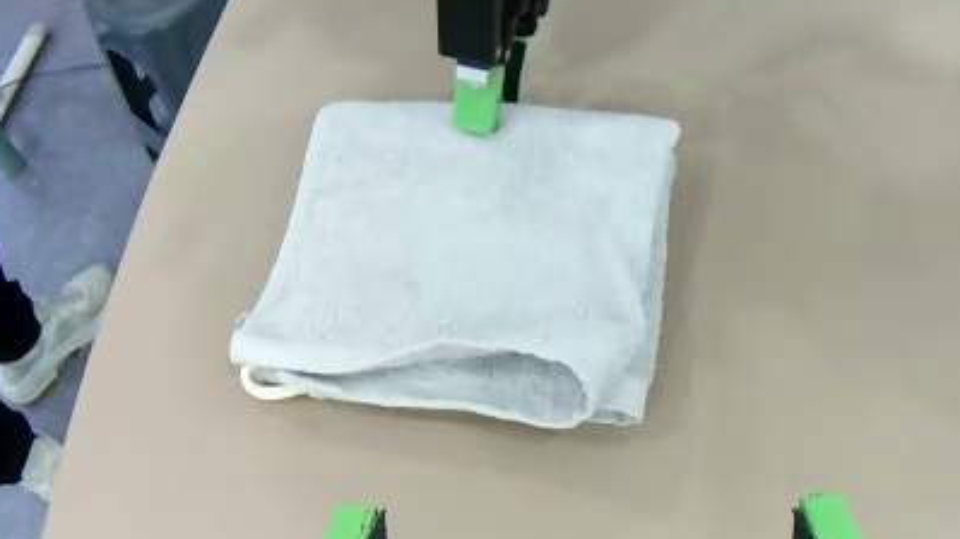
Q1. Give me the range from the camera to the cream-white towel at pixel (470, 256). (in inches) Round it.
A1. 17 inches

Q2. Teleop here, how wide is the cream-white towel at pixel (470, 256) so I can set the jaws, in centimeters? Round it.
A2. 19 centimeters

